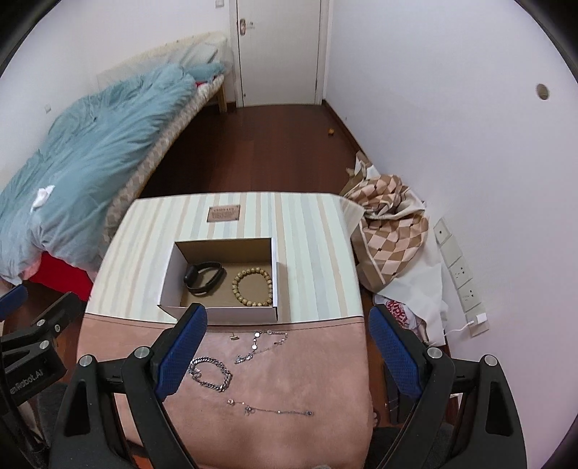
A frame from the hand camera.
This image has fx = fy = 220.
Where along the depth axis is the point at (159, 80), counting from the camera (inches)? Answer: 41 inches, roughly.
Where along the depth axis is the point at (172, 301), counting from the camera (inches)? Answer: 13 inches, roughly.
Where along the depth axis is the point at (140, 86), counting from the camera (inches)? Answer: 46 inches, roughly.
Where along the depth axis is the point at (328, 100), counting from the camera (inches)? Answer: 76 inches, roughly.
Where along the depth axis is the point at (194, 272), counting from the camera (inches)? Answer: 15 inches, roughly.
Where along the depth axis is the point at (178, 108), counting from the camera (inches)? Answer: 34 inches, roughly.
